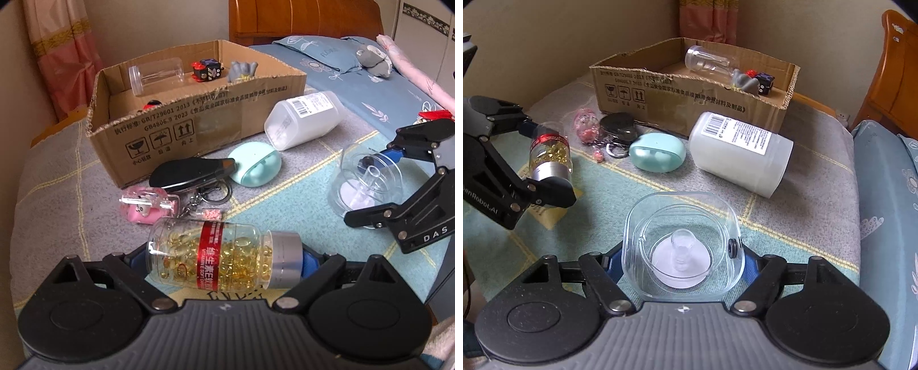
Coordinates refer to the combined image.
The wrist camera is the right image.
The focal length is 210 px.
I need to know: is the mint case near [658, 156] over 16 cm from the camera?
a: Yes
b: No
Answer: a
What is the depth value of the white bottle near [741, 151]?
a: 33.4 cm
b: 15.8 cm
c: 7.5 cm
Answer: b
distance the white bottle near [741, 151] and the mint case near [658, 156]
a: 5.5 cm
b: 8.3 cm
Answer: b
